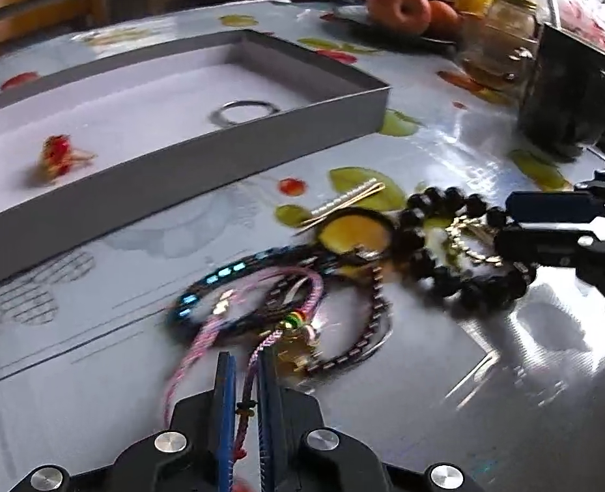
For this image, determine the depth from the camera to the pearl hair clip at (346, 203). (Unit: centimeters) 22.7
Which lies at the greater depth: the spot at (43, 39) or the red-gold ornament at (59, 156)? spot at (43, 39)
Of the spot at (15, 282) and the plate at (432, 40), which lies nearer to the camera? spot at (15, 282)
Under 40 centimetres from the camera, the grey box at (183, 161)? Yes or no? yes
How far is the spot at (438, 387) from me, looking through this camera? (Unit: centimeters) 14.9
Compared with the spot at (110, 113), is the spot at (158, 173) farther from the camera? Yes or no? no
